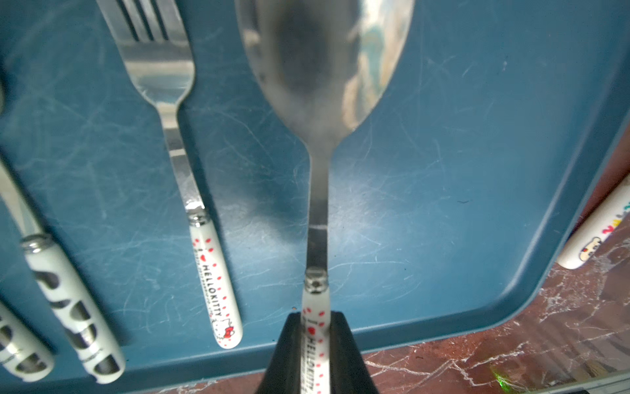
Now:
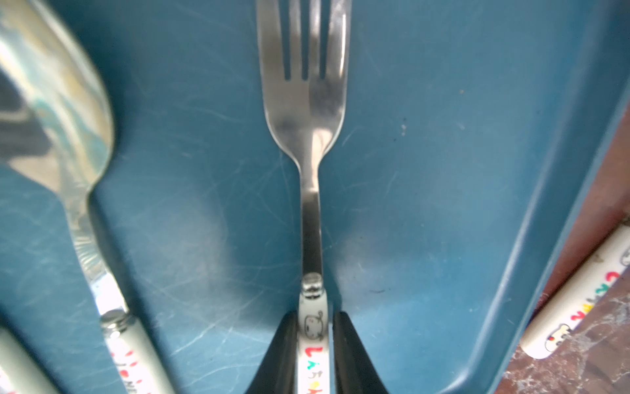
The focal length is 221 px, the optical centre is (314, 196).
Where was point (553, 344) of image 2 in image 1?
[586, 255]
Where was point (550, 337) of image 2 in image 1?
[584, 249]
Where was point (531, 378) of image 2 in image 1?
[559, 296]
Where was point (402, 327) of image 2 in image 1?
[473, 236]
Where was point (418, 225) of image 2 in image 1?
[501, 145]
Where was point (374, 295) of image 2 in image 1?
[459, 206]
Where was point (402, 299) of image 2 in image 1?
[478, 211]
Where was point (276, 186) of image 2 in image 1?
[411, 108]
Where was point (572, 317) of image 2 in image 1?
[603, 231]
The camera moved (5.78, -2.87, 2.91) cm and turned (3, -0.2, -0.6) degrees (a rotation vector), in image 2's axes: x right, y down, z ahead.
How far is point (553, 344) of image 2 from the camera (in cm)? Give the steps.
In image 1: (586, 255)
Lens distortion: small, but non-square pixels can throw off triangulation
Depth by eye ~ 12.3 cm
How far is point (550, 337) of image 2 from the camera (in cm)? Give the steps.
In image 1: (584, 249)
Lens distortion: small, but non-square pixels can throw off triangulation
Depth by eye ~ 12.2 cm
